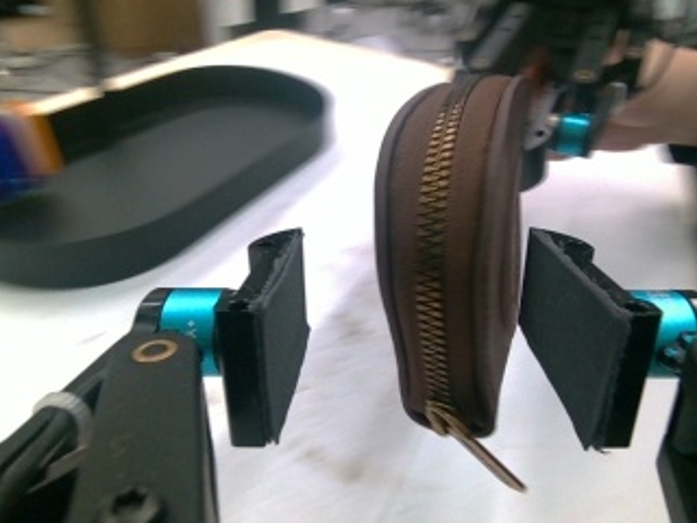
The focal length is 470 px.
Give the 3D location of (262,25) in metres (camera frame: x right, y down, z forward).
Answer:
(-0.238, -0.659, 1.326)

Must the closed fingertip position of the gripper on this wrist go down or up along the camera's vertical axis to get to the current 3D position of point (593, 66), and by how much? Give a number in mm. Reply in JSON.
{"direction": "up", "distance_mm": 85}

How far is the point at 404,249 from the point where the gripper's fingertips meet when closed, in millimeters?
27

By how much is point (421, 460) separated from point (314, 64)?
50.1 centimetres

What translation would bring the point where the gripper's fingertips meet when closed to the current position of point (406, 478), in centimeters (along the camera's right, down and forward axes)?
(0.7, 7.8, 7.1)

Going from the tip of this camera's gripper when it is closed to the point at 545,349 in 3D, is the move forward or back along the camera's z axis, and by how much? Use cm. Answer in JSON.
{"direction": "back", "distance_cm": 1.7}

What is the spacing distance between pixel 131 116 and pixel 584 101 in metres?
0.349

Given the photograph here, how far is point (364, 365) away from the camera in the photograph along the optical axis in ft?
0.740

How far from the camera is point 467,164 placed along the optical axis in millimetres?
86

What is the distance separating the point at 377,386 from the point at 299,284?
131mm

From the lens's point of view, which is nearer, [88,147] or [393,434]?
[393,434]

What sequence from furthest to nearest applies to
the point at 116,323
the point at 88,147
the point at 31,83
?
1. the point at 31,83
2. the point at 88,147
3. the point at 116,323

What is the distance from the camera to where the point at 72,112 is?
13.74 inches

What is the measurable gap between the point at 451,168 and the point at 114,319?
0.684 feet

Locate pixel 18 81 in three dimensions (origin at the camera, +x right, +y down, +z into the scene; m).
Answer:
(-1.358, -0.742, 2.009)

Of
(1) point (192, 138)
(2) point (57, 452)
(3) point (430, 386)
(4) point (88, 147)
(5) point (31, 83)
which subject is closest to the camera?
(2) point (57, 452)

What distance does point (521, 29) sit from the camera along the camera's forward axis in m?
0.203

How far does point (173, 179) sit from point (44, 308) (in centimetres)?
13.3

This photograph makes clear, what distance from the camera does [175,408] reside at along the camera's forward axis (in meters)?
0.058

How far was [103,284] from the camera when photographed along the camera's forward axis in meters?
0.255

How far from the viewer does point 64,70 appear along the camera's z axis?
7.073ft

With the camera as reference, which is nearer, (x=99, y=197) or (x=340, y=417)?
(x=340, y=417)

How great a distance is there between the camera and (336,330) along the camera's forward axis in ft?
0.793

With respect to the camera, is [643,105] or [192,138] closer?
[643,105]

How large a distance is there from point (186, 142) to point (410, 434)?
0.974 ft

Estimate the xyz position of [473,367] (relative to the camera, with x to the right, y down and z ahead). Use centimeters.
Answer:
(2.4, 2.0, 9.0)

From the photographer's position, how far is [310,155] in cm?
37.5
